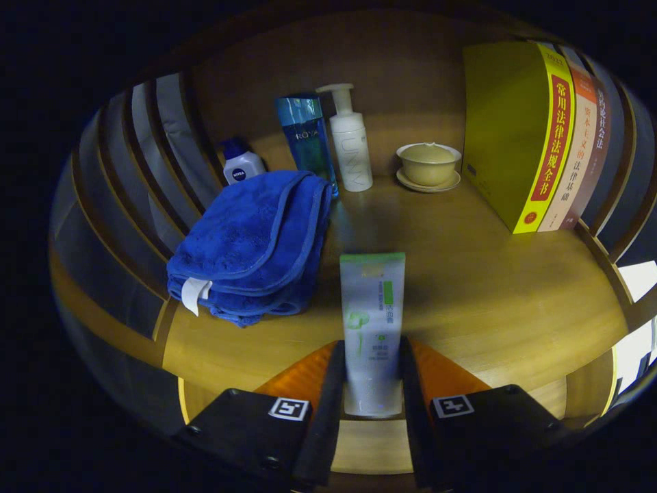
[request] How far apart are point [380, 229] and point [326, 298] in real space, point to point? No need to be exact.
[reply] 116 millimetres.
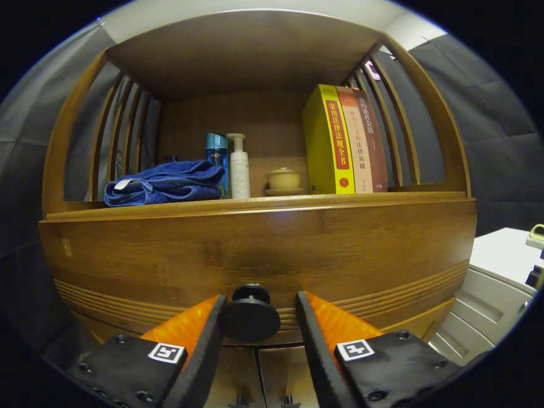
[request] How far apart are point [254, 141] and point [276, 278] in real space, point to point? No need to be exact.
[reply] 496 millimetres.
